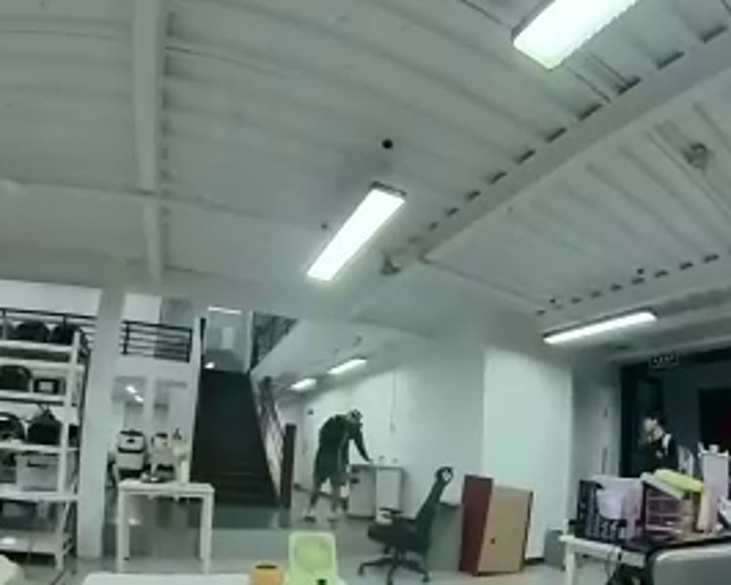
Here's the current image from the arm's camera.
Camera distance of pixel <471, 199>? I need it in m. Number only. 2.85
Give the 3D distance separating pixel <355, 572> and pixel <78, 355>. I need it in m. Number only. 3.14
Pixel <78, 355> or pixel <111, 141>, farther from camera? pixel <78, 355>
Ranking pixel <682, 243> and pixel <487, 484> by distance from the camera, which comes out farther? pixel <487, 484>
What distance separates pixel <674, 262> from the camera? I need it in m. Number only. 3.14
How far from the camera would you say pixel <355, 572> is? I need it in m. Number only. 3.09
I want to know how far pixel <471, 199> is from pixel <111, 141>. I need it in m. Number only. 2.27
